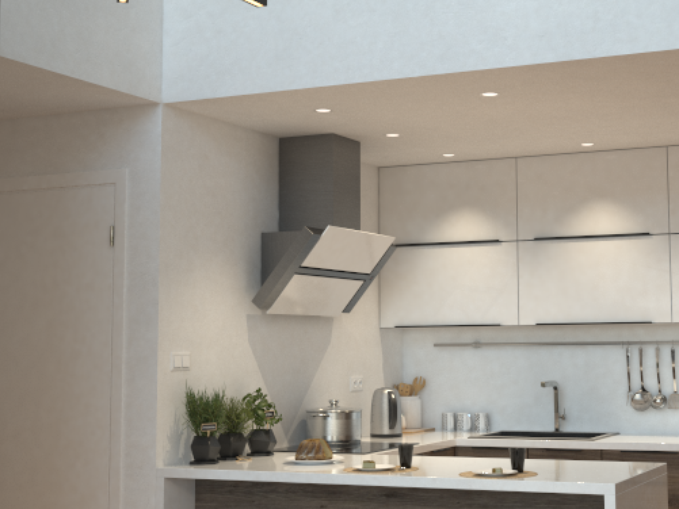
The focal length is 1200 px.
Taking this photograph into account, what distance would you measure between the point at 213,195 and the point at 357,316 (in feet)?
4.95

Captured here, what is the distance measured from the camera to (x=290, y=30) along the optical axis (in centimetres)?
499

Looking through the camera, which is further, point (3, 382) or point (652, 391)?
point (652, 391)

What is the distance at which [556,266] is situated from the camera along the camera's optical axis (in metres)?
6.54

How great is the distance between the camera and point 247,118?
5.61 metres

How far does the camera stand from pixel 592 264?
6.44 m

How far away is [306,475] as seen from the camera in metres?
4.81

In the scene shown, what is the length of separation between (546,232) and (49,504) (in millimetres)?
2924

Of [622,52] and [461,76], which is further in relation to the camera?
[461,76]

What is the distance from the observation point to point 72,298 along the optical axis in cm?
544

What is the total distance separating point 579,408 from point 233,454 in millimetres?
2250

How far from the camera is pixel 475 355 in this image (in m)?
7.07

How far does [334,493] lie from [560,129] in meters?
2.11

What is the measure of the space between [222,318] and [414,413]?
185 centimetres

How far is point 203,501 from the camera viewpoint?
530cm

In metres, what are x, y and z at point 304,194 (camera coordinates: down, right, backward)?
(-0.30, -0.17, -6.03)

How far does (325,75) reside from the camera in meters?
4.90

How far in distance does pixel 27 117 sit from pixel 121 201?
2.22ft

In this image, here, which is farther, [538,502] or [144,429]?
[144,429]

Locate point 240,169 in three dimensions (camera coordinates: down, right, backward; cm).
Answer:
(-41, -47, -580)

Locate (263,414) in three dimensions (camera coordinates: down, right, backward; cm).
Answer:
(73, -34, -557)

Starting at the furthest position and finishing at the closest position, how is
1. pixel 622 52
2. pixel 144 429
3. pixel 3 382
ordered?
pixel 3 382, pixel 144 429, pixel 622 52

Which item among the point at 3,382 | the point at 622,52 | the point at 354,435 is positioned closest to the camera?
the point at 622,52
